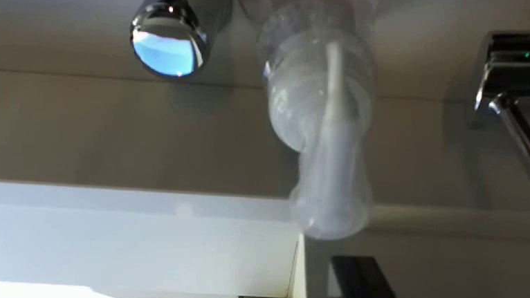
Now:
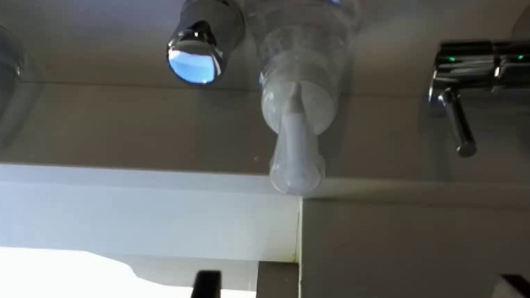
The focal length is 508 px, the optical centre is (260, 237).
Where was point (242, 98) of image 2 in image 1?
[226, 97]
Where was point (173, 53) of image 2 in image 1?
[139, 35]
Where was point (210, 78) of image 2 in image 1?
[188, 69]
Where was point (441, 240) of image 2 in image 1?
[481, 284]
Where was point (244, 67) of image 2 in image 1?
[230, 56]
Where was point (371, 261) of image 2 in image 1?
out of view
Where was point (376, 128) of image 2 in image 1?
[394, 139]
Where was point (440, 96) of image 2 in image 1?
[491, 103]
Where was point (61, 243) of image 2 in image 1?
out of view
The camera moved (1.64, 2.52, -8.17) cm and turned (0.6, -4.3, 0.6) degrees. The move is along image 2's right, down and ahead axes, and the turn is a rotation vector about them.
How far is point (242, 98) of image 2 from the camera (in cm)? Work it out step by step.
In image 1: (226, 97)
Lens distortion: small
Without the rotation = (226, 97) rotated by (-0.6, 4.3, -0.6) degrees = (263, 103)
Shift in x = 263 - 242 = 21 px
Pixels from centre = 263 - 260 = 3 px
Depth = (focal length × move right - pixels from centre × move ahead) / shift = (508 × 1.64 - 3 × (-8.17)) / 21 = (833.12 - (-24.51)) / 21 = 857.63 / 21 = 40.8 cm
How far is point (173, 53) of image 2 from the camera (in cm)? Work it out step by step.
In image 1: (139, 35)
Lens distortion: small
Without the rotation = (139, 35) rotated by (-0.6, 4.3, -0.6) degrees = (177, 45)
Shift in y = 45 - 53 = -8 px, too small to triangulate
Depth ≈ 33.7 cm
